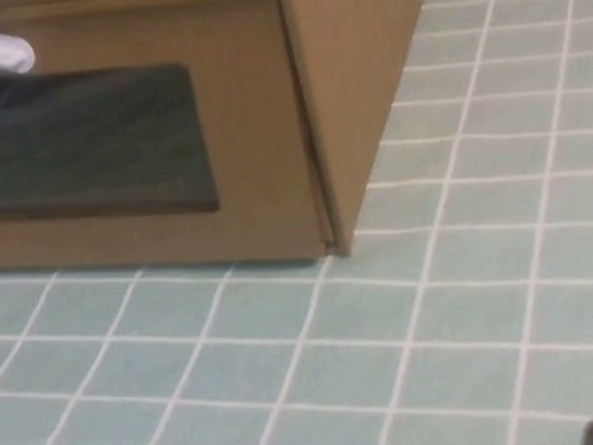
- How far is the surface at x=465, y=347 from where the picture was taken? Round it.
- around 0.45 m
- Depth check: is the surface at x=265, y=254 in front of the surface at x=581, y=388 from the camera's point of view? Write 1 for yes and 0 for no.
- 0
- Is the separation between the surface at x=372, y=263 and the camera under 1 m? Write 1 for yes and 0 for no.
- 1
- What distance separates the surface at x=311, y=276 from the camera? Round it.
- around 0.52 m
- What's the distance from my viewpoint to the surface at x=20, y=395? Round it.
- around 0.49 m
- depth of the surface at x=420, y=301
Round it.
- around 0.48 m
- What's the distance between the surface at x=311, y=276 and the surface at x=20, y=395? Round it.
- around 0.15 m
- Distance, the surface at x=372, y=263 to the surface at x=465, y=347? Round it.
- around 0.08 m
